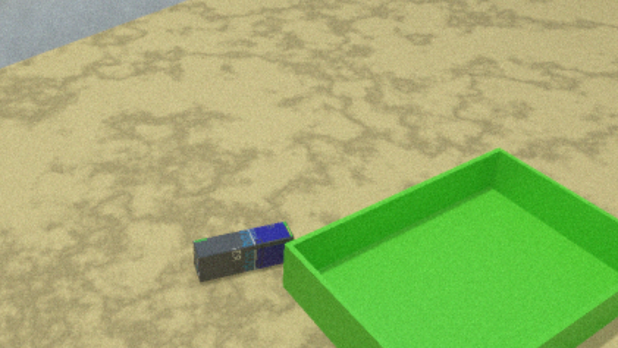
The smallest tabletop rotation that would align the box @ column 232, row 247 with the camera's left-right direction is 22°.
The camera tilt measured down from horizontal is 37°.
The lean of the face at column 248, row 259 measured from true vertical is 0°.
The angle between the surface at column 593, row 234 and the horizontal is 90°.
